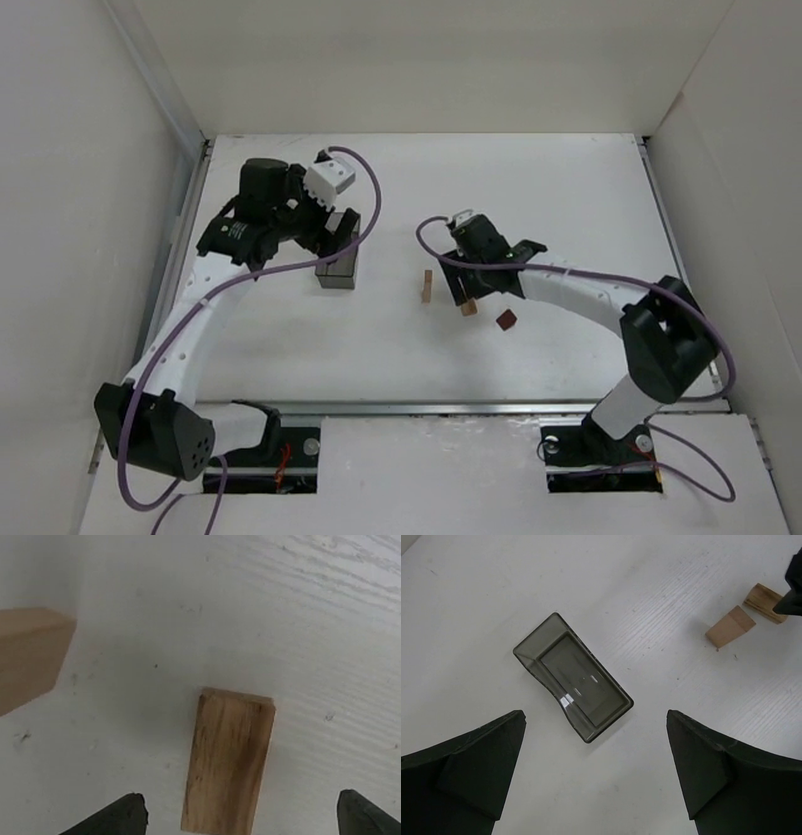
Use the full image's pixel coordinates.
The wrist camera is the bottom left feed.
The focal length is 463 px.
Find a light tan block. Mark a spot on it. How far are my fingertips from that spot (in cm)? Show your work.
Where the fingertips would meet: pixel (241, 801), depth ~ 14.9 cm
Light tan block: pixel (228, 764), depth ~ 18.1 cm
Forward = object depth - fingertip depth = 18.1 - 14.9 = 3.2 cm
Right of the fingertips ~ -0.6 cm
Down from the fingertips ~ -1.0 cm
Straight-line distance = sqrt(forward**2 + right**2 + down**2) = sqrt(3.2**2 + (-0.6)**2 + (-1.0)**2) = 3.4 cm
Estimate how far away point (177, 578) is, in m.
0.173
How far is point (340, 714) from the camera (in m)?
0.192
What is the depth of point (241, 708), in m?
0.175
